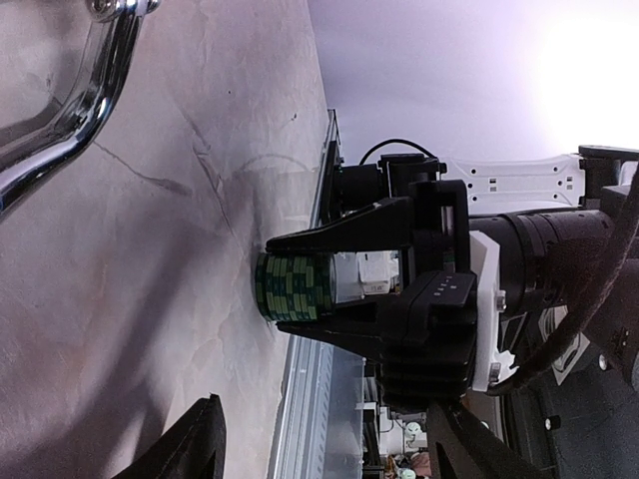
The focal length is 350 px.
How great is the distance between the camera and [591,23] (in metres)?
0.43

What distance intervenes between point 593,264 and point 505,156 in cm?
57.3

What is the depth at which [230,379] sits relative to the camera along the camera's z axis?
14.4 centimetres

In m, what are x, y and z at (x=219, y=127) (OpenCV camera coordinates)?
(-0.047, -0.052, 0.153)

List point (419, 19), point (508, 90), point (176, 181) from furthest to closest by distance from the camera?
point (508, 90) → point (419, 19) → point (176, 181)

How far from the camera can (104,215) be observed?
8.0 centimetres

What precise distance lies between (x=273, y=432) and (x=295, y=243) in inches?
4.40

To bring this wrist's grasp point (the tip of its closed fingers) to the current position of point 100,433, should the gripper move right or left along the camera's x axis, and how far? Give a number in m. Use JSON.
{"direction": "left", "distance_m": 0.056}

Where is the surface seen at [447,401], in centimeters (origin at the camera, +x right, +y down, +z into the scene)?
(3.4, 4.3, 8.4)

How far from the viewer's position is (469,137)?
62.5 cm

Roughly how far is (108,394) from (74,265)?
0.03 meters

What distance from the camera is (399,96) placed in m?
0.59

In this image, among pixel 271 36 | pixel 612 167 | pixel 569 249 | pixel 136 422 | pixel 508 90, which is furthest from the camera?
pixel 508 90

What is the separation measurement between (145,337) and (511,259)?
0.530ft

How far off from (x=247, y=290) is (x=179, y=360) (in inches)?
2.71

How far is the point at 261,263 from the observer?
0.621 feet

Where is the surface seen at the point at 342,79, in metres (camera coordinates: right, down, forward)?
(0.040, -0.287, 0.585)

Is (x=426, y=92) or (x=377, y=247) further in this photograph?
(x=426, y=92)

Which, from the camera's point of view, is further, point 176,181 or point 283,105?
point 283,105

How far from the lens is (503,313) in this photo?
0.16 m

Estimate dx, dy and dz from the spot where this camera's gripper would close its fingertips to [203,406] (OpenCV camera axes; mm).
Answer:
(-33, -6, -11)

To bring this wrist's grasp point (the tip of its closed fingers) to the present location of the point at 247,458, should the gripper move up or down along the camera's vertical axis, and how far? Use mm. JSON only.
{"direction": "down", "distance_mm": 55}

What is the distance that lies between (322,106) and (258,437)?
17.44 inches

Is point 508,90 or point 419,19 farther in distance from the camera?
point 508,90

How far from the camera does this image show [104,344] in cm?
7.5

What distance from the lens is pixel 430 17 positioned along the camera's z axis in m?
0.49

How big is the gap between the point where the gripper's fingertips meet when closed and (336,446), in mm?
343
